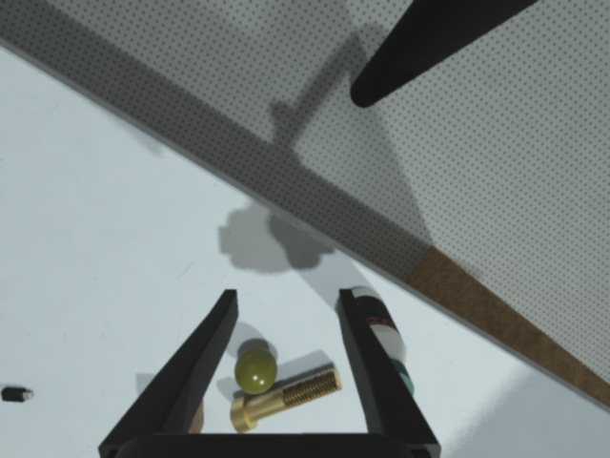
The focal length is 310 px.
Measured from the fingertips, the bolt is 16.6 centimeters away.
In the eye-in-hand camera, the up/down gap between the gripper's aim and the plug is 16.0 centimeters down.
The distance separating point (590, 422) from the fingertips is 37.8 centimeters.
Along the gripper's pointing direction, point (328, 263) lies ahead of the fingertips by 10.2 centimeters.
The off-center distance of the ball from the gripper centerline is 3.3 centimeters left.
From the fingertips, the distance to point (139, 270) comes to 17.8 centimeters.
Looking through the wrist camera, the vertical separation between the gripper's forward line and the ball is 10.4 centimeters down.
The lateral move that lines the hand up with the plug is 28.2 centimeters left.
